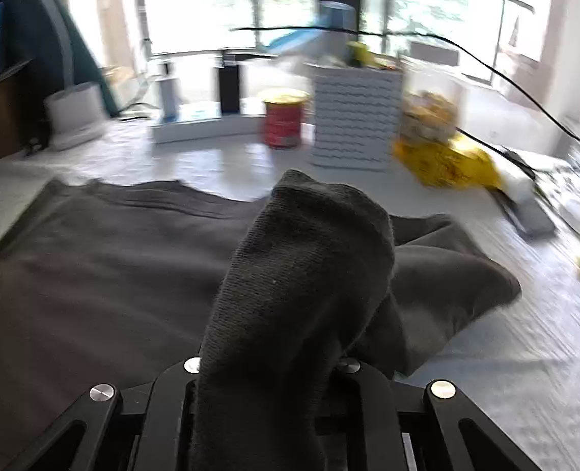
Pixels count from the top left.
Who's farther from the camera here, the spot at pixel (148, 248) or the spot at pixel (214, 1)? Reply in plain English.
It's the spot at pixel (214, 1).
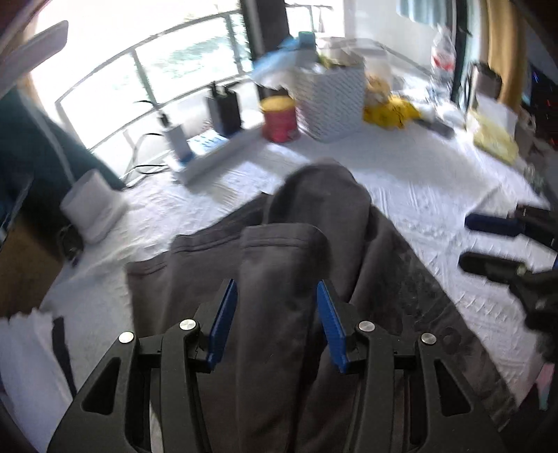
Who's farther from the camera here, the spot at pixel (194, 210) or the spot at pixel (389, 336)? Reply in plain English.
It's the spot at pixel (194, 210).
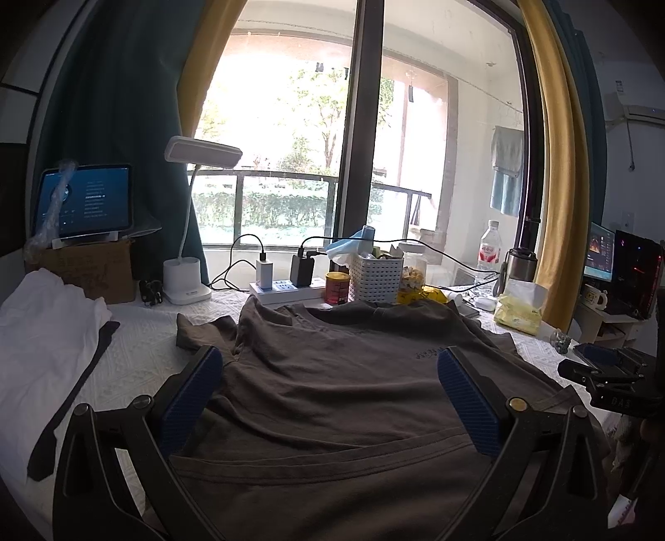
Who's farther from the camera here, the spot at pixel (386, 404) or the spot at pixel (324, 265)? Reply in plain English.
It's the spot at pixel (324, 265).
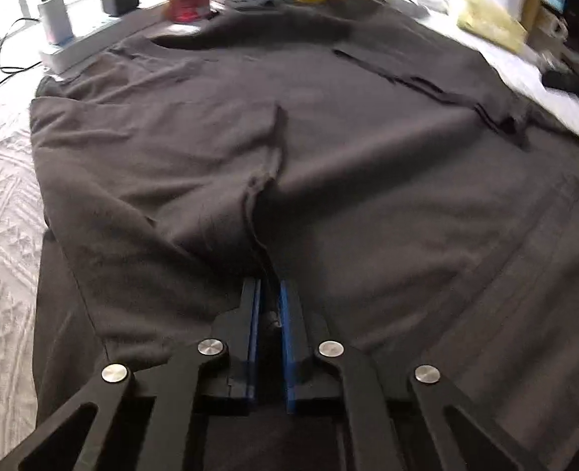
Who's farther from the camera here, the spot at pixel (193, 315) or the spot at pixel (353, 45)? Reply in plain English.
It's the spot at pixel (353, 45).
